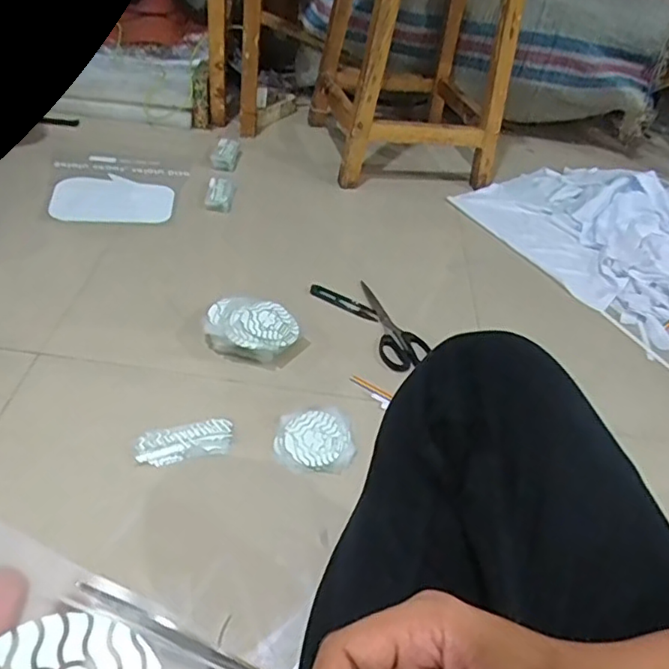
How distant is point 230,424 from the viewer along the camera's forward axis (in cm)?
71.4

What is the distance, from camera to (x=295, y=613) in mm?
562

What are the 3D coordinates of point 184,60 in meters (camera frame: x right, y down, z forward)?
(-0.315, -0.577, 1.247)

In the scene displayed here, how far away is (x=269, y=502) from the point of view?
0.648 metres

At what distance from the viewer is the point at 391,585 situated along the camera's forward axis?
40.9 cm

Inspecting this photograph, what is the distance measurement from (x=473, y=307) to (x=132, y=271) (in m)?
0.551

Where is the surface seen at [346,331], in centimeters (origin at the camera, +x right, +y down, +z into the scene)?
(1.8, -0.5, 87.5)

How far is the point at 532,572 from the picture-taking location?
0.388 metres

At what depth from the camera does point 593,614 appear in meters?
0.378

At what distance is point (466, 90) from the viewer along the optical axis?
1.332m

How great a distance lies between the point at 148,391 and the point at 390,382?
12.48 inches

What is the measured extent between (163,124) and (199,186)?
301mm

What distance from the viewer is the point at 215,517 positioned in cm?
62.7

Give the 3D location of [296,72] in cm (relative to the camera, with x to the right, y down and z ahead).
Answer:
(-9.5, -65.6, 148.2)

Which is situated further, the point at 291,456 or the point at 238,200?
the point at 238,200

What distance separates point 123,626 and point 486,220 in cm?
109.0

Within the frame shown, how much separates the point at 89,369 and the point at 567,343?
27.89 inches

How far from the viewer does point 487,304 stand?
0.995 meters

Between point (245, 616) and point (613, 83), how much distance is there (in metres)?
1.319

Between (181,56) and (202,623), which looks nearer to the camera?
(202,623)

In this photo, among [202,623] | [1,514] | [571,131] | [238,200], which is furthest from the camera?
[571,131]

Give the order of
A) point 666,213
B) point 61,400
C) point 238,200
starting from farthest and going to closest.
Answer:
point 666,213
point 238,200
point 61,400
